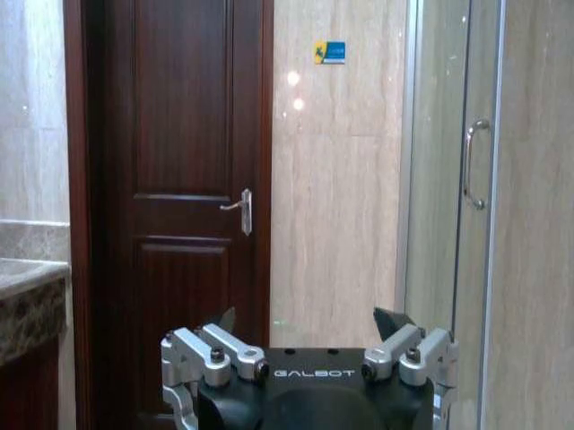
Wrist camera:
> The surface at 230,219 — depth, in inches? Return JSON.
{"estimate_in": 50.3}
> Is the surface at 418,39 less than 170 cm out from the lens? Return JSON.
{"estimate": true}
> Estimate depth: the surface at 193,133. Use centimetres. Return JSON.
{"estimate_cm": 126.3}
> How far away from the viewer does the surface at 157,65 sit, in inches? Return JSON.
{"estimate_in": 49.2}
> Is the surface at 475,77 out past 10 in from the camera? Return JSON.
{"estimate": true}
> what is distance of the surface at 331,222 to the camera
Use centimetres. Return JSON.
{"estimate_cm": 115.7}
